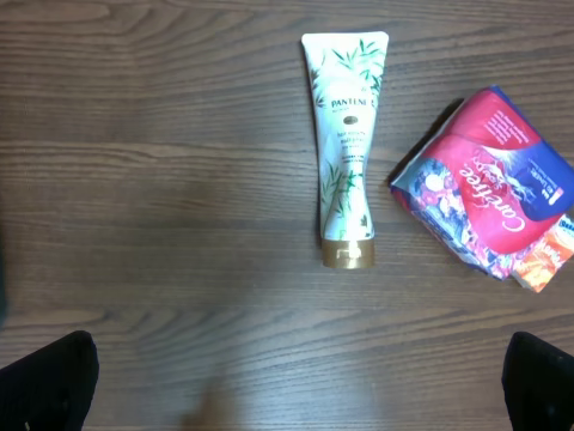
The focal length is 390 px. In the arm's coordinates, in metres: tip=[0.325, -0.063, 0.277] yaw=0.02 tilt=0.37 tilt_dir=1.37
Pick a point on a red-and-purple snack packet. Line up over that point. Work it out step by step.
Red-and-purple snack packet: pixel (489, 186)
Spot straight below the gripper: (265, 224)
Error right in the picture ≈ 0.186 m
Error up in the picture ≈ 0.040 m
Picture right, in the arm's axes = (cos(yaw), sin(yaw)) = (cos(0.02), sin(0.02)) = (1.000, 0.020)
Picture up, in the arm's axes = (-sin(yaw), cos(yaw)) = (-0.020, 1.000)
Move = error right · picture right + error up · picture up = 0.186 · (1.000, 0.020) + 0.040 · (-0.020, 1.000) = (0.185, 0.044) m
New position = tip + move = (0.325, -0.063) + (0.185, 0.044) = (0.510, -0.019) m
Distance to move = √(0.185² + 0.044²) = 0.190 m
Lined up to begin with (within 0.02 m)? 0.190 ≥ 0.02, so no
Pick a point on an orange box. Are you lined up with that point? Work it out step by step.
Orange box: pixel (567, 237)
Spot straight below the gripper: (265, 224)
Error right in the picture ≈ 0.279 m
Error up in the picture ≈ -0.007 m
Picture right, in the arm's axes = (cos(yaw), sin(yaw)) = (cos(0.02), sin(0.02)) = (1.000, 0.020)
Picture up, in the arm's axes = (-sin(yaw), cos(yaw)) = (-0.020, 1.000)
Move = error right · picture right + error up · picture up = 0.279 · (1.000, 0.020) + (-0.007) · (-0.020, 1.000) = (0.279, -0.001) m
New position = tip + move = (0.325, -0.063) + (0.279, -0.001) = (0.604, -0.064) m
Distance to move = √(0.279² + (-0.001)²) = 0.279 m
Lined up (within 0.02 m)? 0.279 ≥ 0.02, so no
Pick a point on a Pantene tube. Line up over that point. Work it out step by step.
Pantene tube: pixel (343, 54)
Spot straight below the gripper: (265, 224)
Error right in the picture ≈ 0.068 m
Error up in the picture ≈ 0.155 m
Picture right, in the arm's axes = (cos(yaw), sin(yaw)) = (cos(0.02), sin(0.02)) = (1.000, 0.020)
Picture up, in the arm's axes = (-sin(yaw), cos(yaw)) = (-0.020, 1.000)
Move = error right · picture right + error up · picture up = 0.068 · (1.000, 0.020) + 0.155 · (-0.020, 1.000) = (0.065, 0.156) m
New position = tip + move = (0.325, -0.063) + (0.065, 0.156) = (0.390, 0.093) m
Distance to move = √(0.065² + 0.156²) = 0.169 m
Lined up to begin with (within 0.02 m)? 0.169 ≥ 0.02, so no
